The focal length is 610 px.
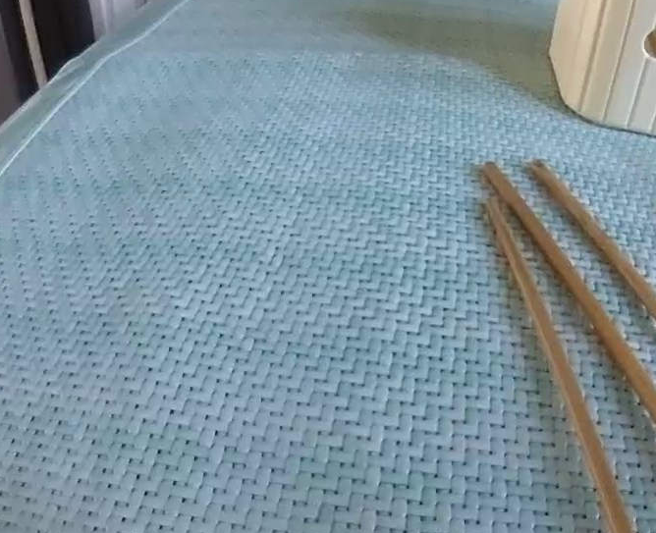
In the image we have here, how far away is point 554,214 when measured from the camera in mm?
247

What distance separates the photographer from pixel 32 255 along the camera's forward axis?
0.24 metres

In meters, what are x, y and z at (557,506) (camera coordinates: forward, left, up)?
(0.147, -0.062, -0.064)

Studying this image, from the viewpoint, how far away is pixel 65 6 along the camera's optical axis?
72.9 centimetres

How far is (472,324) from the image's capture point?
7.83 inches

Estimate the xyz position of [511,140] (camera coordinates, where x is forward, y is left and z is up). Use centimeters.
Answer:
(29.5, -9.0, 6.6)

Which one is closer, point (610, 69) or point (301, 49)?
point (610, 69)

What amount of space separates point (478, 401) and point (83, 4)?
784mm

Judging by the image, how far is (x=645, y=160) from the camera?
28.5cm

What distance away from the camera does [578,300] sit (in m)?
0.20

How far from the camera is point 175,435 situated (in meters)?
0.17

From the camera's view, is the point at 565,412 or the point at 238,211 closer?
the point at 565,412

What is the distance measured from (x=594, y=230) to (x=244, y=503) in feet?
0.56

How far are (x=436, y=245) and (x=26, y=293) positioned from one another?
0.16 meters

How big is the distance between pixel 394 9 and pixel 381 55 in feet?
0.35

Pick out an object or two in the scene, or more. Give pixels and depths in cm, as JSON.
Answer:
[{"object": "tabletop mat", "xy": [217, 317], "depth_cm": 20.7}]

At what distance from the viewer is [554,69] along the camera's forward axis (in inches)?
14.52
